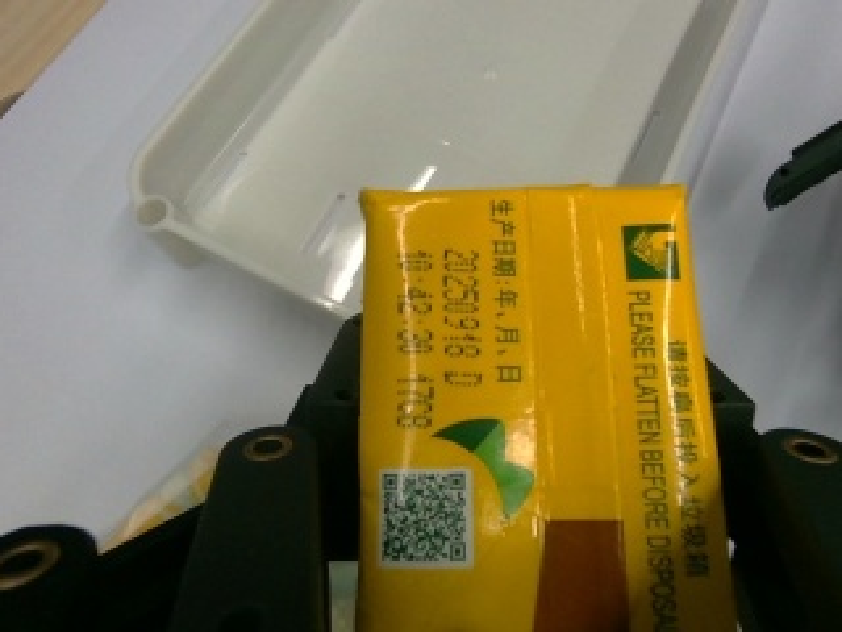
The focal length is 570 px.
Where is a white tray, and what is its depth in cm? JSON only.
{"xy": [361, 93], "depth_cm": 30.5}
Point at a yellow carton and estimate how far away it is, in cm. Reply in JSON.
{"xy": [485, 401], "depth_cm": 6.5}
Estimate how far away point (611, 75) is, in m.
0.307
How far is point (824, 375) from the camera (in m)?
0.247
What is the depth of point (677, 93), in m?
0.294
